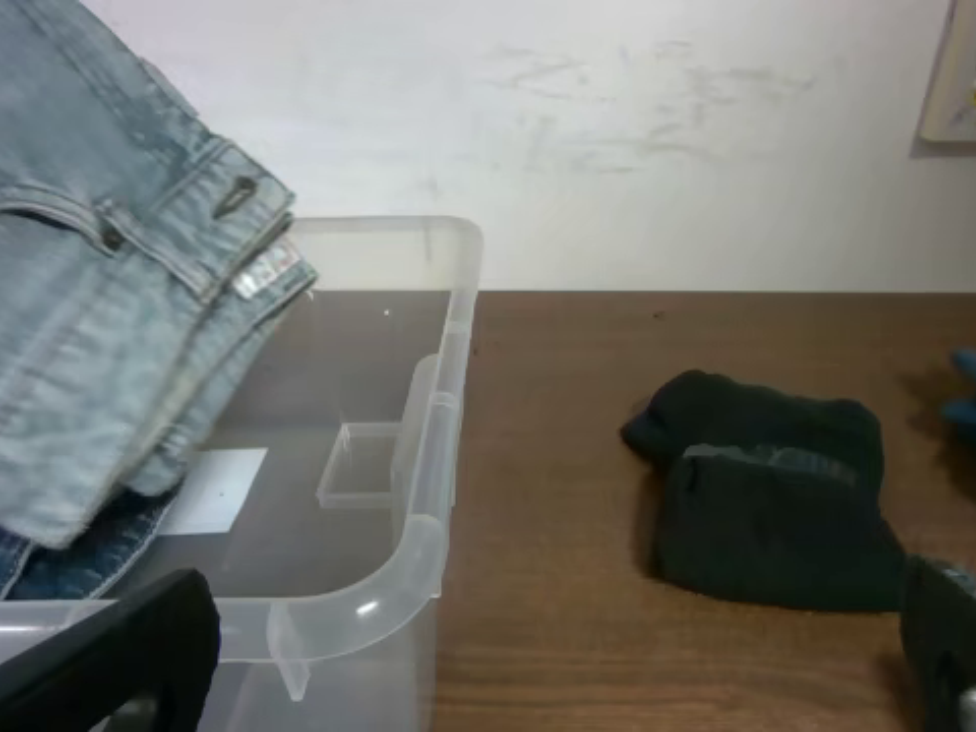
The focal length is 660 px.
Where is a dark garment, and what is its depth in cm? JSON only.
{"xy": [708, 409], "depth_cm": 38.8}
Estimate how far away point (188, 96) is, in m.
0.55
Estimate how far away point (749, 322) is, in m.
0.57
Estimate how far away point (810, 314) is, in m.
0.59
